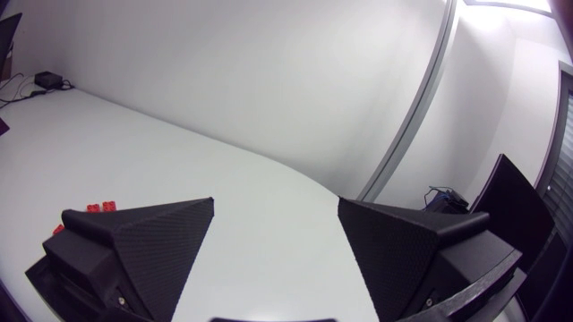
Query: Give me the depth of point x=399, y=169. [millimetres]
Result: 970 millimetres.
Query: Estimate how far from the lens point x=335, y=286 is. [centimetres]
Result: 38.4 centimetres.
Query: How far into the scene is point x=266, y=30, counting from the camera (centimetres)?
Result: 66.0 centimetres.
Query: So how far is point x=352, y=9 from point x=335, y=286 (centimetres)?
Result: 92.8 centimetres.
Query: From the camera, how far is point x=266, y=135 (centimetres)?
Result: 84.2 centimetres.
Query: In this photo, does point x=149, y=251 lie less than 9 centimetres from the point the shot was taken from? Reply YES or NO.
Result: YES.
